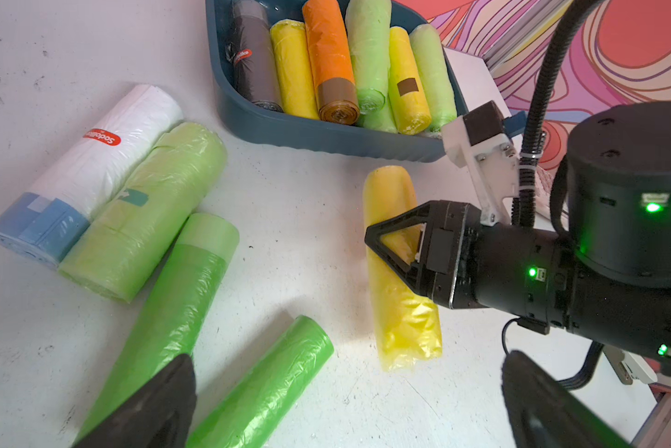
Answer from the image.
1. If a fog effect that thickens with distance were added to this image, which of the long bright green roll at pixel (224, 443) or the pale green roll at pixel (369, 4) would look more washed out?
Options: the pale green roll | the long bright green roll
the pale green roll
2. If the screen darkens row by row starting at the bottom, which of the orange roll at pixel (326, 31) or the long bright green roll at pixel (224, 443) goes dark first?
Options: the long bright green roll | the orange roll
the long bright green roll
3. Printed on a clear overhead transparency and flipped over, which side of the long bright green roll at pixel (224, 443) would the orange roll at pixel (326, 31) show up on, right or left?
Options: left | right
left
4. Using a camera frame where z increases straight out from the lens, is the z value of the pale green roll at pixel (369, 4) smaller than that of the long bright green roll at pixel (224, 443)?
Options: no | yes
no
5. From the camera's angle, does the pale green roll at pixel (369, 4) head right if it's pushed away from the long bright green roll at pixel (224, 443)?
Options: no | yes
yes
